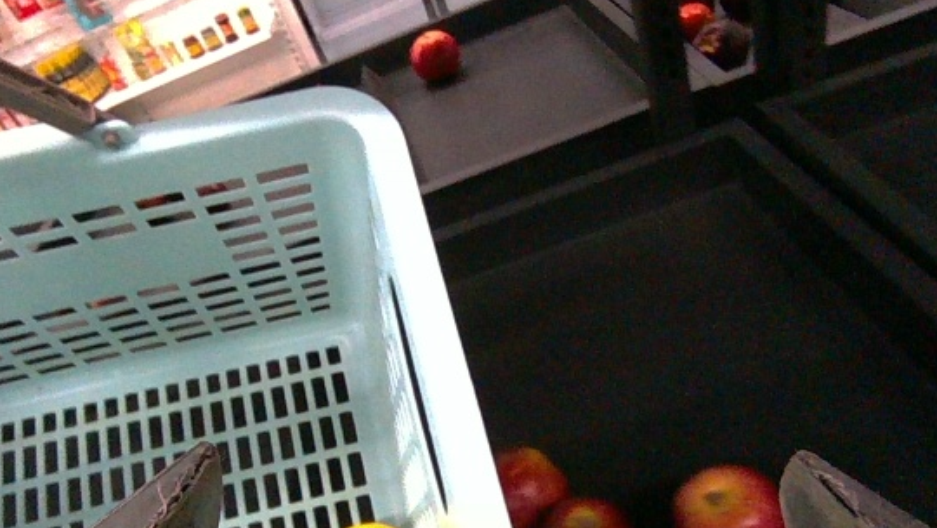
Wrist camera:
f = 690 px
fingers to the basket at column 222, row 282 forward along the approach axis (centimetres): 28.0
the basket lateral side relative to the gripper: left
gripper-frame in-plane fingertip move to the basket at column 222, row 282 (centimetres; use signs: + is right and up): [-13.5, -11.3]
